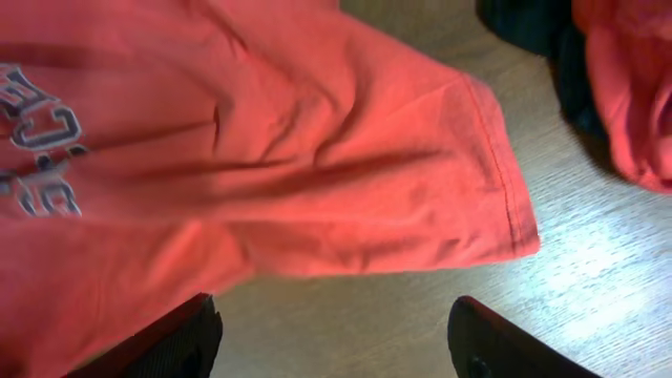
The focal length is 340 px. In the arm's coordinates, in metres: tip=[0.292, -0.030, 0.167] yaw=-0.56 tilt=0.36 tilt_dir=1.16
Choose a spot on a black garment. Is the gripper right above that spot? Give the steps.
Black garment: pixel (536, 26)
Going straight down, the gripper lands at: (346, 214)
Offset right in the image ≈ 0.134 m
Offset up in the image ≈ 0.140 m
Image right, in the arm's axes = (cos(yaw), sin(yaw)) = (cos(-0.56), sin(-0.56)) = (0.847, -0.531)
Image up, in the arm's axes = (-sin(yaw), cos(yaw)) = (0.531, 0.847)
Move = offset right * image right + offset up * image up = 0.134 * (0.847, -0.531) + 0.140 * (0.531, 0.847) = (0.188, 0.047) m
Target = tip + move = (0.292, -0.030) + (0.188, 0.047) = (0.480, 0.017) m
Length of the move = sqrt(0.188^2 + 0.047^2) = 0.194 m
Lined up (within 0.02 m)? 0.194 >= 0.02, so no
